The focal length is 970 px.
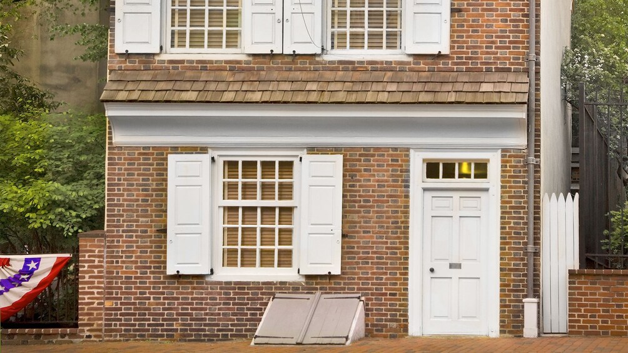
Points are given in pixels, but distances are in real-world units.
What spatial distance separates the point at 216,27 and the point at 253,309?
12.6 feet

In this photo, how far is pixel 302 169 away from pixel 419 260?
1954 millimetres

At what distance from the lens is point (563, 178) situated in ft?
59.0

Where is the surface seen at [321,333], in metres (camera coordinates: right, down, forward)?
(0.10, 1.93, 11.95)

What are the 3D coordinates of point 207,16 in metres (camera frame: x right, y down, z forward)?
(-1.44, -2.17, 13.13)

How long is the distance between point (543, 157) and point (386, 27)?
2762mm

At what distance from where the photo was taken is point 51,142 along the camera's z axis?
15383 mm

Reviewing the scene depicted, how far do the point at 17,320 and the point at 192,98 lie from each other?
399 cm

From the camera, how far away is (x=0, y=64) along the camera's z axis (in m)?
19.3

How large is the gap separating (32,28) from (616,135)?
1313 cm

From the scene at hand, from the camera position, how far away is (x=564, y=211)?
1291 centimetres

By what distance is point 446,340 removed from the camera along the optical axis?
41.1 feet

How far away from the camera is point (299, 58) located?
510 inches

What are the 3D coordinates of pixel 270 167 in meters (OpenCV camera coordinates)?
(-0.58, -0.12, 12.98)

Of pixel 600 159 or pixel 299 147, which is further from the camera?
pixel 600 159

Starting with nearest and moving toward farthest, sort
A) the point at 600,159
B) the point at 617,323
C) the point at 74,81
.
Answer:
the point at 617,323 < the point at 600,159 < the point at 74,81

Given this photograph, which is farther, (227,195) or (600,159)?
(600,159)

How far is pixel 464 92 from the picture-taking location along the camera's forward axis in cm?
1245

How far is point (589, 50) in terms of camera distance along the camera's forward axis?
21.4m

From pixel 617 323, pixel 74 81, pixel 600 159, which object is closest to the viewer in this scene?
pixel 617 323

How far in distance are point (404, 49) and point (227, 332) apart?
4.43 metres

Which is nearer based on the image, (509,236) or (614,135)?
(509,236)

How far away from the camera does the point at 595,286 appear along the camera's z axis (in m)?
12.6
